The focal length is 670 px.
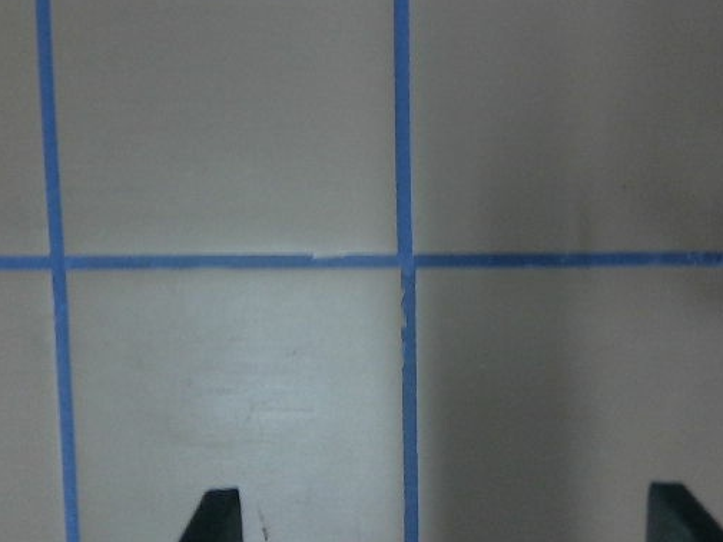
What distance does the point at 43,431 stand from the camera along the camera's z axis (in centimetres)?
49.4

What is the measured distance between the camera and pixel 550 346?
1.477ft

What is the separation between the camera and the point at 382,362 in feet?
1.52

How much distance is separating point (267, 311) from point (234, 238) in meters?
0.06

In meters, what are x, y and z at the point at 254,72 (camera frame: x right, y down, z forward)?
(-0.071, -0.133, 0.447)

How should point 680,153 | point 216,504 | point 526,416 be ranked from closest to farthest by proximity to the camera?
point 216,504 → point 680,153 → point 526,416

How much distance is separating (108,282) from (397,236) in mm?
204

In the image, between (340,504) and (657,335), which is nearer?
(657,335)

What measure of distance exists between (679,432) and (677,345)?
0.06 m

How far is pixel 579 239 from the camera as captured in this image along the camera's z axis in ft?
1.44

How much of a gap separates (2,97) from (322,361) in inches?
11.15

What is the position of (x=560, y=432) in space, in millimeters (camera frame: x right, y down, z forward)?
(137, 112, 457)

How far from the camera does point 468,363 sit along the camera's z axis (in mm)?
458

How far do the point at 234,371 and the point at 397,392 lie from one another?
11.5cm

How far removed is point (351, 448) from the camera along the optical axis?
473 millimetres

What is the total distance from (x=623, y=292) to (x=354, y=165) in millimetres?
200

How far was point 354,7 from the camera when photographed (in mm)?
435

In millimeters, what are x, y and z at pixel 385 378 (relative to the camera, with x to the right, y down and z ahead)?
(17, 74, 464)

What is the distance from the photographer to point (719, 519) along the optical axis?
0.45 meters

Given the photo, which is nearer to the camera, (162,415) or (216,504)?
(216,504)

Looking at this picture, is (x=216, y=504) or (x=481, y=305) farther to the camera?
(x=481, y=305)

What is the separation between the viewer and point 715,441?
44.6cm

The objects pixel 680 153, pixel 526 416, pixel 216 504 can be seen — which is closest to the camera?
pixel 216 504
